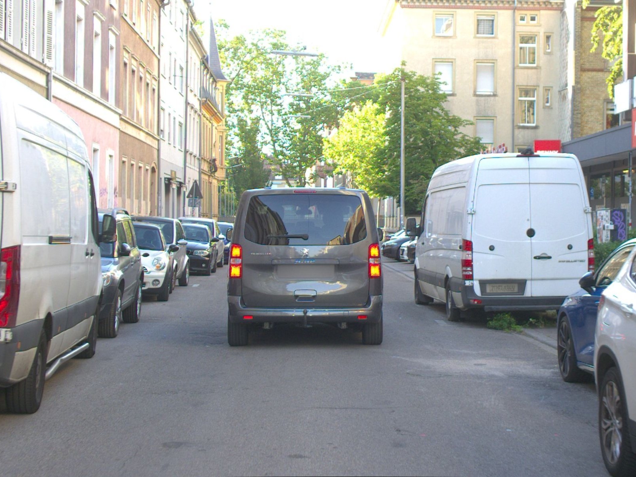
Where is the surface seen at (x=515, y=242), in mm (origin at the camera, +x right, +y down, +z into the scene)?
(2812, 52, 19379)

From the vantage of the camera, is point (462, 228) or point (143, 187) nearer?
point (462, 228)

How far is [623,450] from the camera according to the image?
324 inches

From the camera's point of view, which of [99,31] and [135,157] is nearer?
[99,31]

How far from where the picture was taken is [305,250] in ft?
50.4

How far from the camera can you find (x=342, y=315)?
1525 cm

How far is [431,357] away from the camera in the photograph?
49.2 feet

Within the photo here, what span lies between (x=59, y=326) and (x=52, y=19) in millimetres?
22373

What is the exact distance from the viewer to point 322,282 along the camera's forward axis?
15.4 m

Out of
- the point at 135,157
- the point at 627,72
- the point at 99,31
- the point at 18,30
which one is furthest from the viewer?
the point at 627,72

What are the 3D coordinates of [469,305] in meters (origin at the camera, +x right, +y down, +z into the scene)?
(2.25, 0.98, 20.21)

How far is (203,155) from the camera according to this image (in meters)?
73.9

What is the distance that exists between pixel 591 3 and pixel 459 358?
66959 millimetres

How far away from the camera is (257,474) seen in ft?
27.6

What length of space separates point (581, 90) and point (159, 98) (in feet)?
110

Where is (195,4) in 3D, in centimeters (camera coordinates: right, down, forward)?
(-613, -1164, 6822)

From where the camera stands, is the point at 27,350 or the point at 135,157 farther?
the point at 135,157

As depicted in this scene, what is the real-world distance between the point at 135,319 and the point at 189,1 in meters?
47.4

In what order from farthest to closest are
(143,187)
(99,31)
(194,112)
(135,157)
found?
(194,112)
(143,187)
(135,157)
(99,31)

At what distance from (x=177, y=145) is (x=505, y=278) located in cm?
4258

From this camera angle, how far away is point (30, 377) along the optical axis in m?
10.2

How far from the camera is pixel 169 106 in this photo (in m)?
57.3

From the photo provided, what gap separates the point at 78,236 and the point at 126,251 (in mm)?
5897
